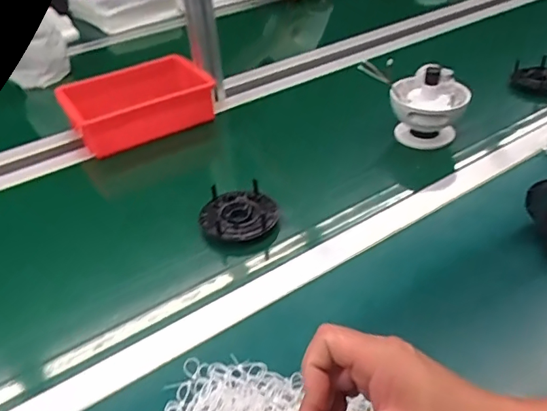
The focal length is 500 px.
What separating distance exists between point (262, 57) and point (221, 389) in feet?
3.99

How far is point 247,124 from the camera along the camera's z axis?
3.748ft

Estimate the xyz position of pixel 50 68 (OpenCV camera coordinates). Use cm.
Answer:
(-44.9, -27.6, 99.8)

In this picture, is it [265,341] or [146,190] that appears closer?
[265,341]

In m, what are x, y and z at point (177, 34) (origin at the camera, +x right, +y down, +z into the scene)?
(-0.224, -0.400, 1.157)

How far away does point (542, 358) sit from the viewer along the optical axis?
1.754 feet

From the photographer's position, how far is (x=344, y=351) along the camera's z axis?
12.37 inches

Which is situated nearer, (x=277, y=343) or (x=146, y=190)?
(x=277, y=343)

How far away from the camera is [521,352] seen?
54.5cm

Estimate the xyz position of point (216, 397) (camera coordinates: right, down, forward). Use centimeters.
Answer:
(-5.1, 17.2, 44.5)

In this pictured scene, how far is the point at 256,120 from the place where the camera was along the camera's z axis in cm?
111.2

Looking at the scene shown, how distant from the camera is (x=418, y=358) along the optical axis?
31.0 cm

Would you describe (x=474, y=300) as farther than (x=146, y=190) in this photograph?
No

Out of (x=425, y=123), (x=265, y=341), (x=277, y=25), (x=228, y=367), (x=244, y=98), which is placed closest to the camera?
(x=228, y=367)

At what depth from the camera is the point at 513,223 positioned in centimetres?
61.6

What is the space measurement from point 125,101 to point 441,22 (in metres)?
0.77

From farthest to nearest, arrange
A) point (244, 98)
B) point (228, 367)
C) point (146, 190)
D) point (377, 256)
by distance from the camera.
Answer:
point (244, 98) > point (146, 190) > point (377, 256) > point (228, 367)

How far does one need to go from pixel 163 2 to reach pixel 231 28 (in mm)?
202

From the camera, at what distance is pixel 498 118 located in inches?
34.77

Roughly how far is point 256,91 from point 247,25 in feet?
1.44

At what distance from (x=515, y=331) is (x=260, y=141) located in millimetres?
736

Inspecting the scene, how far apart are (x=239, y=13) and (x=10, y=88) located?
24.84 inches

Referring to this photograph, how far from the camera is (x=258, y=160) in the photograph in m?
1.20
